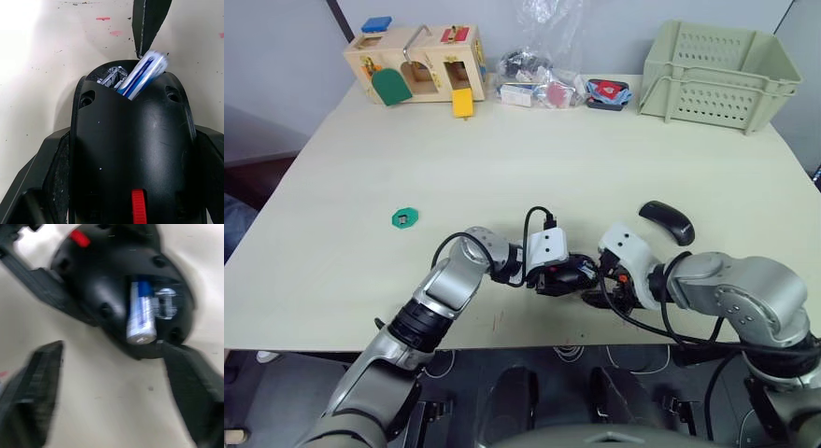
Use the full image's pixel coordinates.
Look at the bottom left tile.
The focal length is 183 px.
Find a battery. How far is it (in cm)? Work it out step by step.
Location: (141, 317)
Edges: (141, 281), (141, 344)
Apparent size = 344 - 281 = 63 px
Real size: about 3.6 cm
Distance = focal length * real size / apparent size = 183 * 3.6 / 63 = 10.5 cm
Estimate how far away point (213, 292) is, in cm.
11.7
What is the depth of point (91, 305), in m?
0.108
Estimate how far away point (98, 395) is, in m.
0.121
